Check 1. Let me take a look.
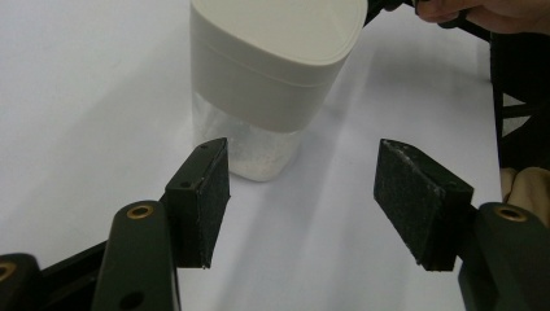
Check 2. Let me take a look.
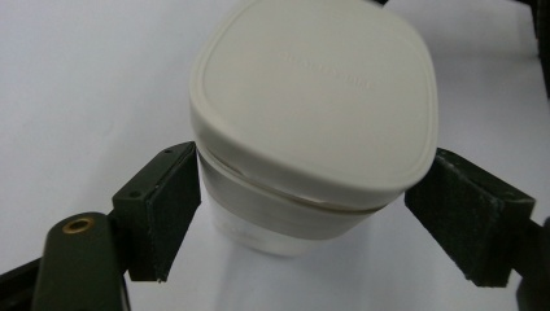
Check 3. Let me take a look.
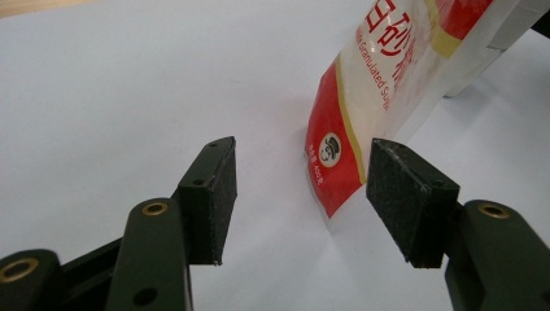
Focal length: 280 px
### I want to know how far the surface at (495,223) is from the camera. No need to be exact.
Its depth is about 0.06 m.

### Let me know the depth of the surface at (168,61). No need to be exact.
Roughly 0.25 m.

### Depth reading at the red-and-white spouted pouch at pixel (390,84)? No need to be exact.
Its depth is about 0.15 m.

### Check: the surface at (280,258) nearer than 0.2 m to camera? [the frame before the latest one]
Yes

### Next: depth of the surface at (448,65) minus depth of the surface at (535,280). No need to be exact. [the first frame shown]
About 0.28 m further away.

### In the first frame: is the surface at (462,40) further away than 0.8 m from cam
No

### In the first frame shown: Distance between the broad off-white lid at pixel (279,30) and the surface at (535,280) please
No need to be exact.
About 0.11 m apart.

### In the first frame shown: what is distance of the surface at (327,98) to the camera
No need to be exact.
About 0.26 m from the camera.

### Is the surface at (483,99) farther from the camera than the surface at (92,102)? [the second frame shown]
Yes

